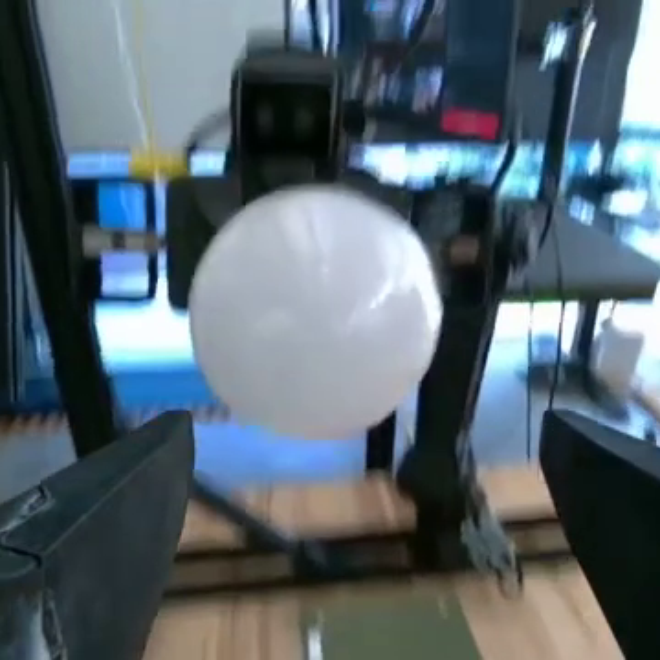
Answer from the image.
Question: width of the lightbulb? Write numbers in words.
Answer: Six centimetres.

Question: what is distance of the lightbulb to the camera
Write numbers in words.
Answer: Twelve centimetres.

